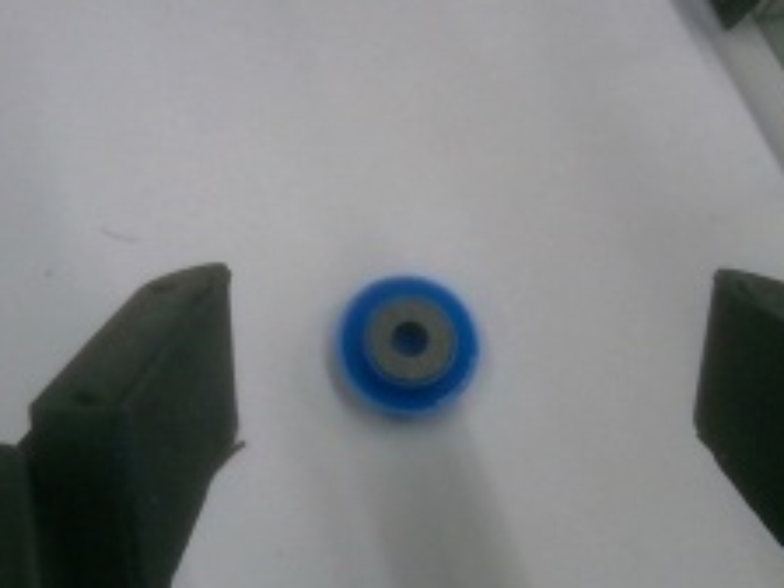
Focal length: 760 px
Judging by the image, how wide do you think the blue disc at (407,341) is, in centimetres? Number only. 2.8
